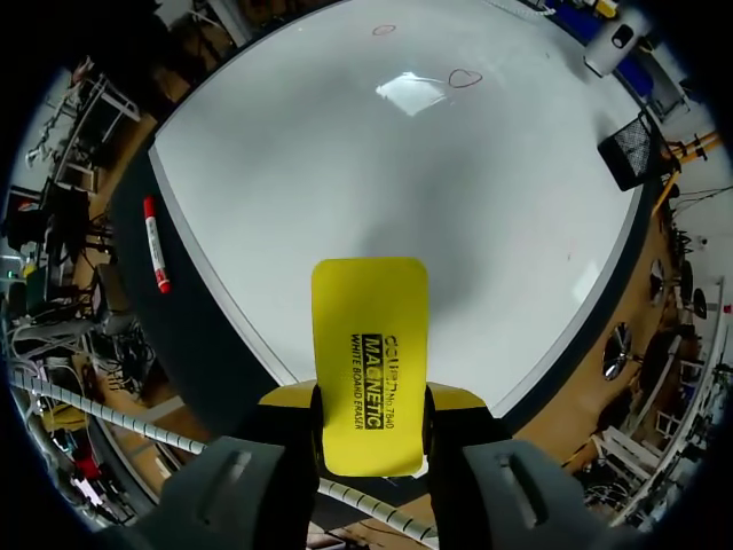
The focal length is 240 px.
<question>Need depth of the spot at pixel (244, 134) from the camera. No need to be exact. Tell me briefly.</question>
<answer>The spot at pixel (244, 134) has a depth from the camera of 20 cm.</answer>
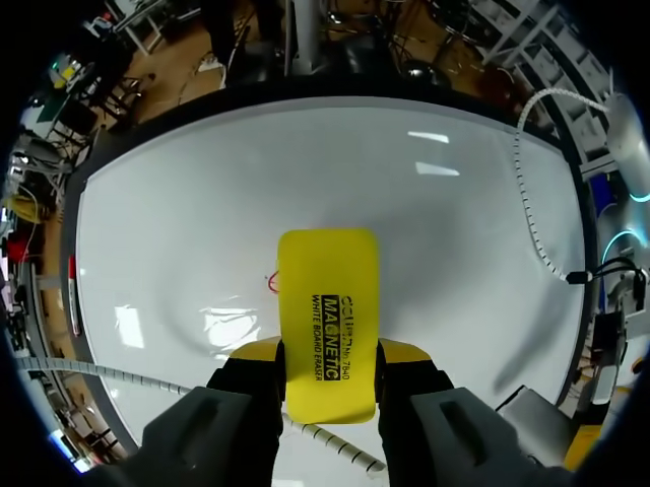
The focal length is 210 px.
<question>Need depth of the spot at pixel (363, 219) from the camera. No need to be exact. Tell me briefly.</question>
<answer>The spot at pixel (363, 219) has a depth from the camera of 16 cm.</answer>
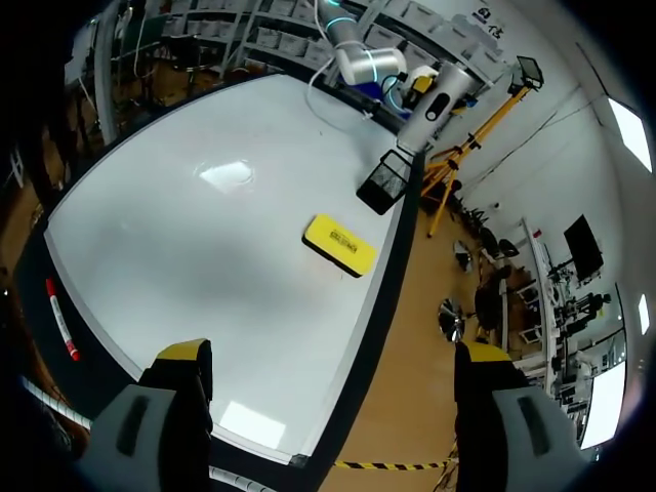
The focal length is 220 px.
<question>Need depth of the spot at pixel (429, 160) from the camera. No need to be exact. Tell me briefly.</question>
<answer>The spot at pixel (429, 160) has a depth from the camera of 208 cm.</answer>
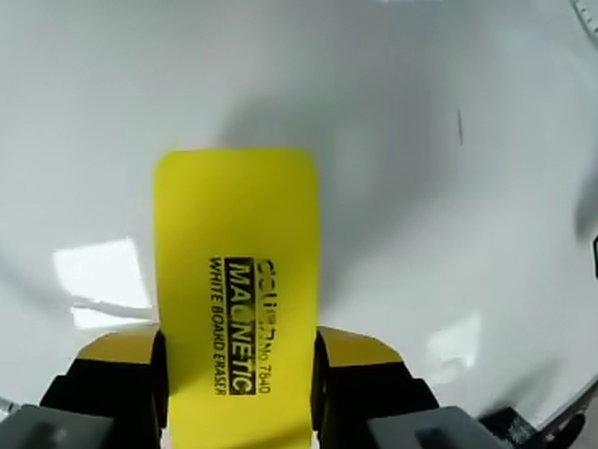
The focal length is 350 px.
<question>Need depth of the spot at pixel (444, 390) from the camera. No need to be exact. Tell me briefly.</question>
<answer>The spot at pixel (444, 390) has a depth from the camera of 22 cm.</answer>
